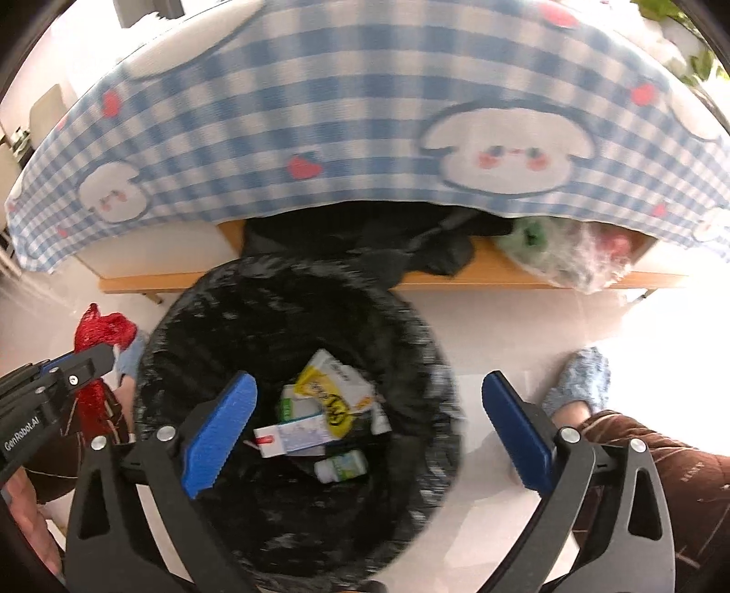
What's the extra depth of pixel (471, 247) beyond pixel (201, 378), in centimetres? -> 6.0 centimetres
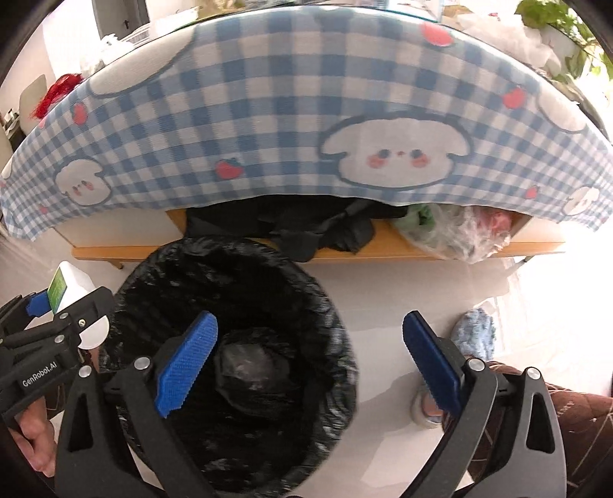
What's the extra depth of pixel (284, 205) beyond pixel (298, 307), in centimetres? -> 8.7 centimetres
